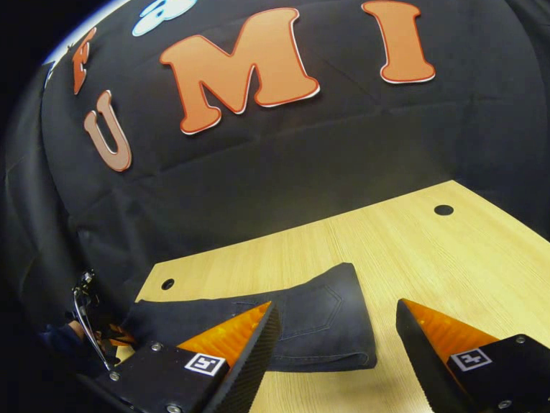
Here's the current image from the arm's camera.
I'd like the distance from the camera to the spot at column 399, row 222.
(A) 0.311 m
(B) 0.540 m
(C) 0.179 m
B

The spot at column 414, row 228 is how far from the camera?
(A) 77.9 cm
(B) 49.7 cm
B

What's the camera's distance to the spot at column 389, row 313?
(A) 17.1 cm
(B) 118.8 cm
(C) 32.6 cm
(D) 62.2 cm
C

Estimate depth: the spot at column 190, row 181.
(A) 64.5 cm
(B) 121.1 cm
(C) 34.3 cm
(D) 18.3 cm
A

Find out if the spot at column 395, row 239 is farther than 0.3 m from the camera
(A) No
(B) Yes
B

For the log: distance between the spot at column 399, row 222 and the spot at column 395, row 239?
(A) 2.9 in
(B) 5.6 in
A

